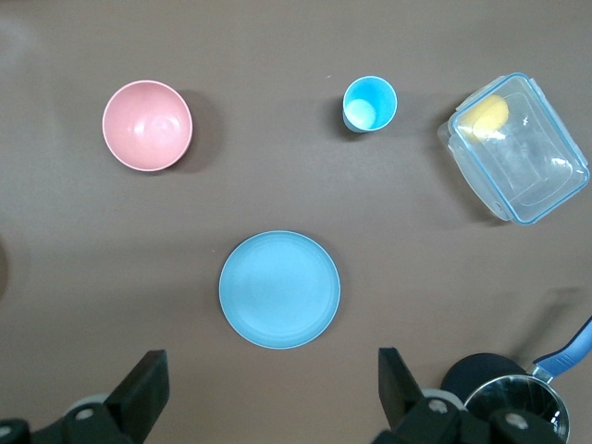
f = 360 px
From the end effector fingertips to the blue plate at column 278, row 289 it is 44.8 cm.
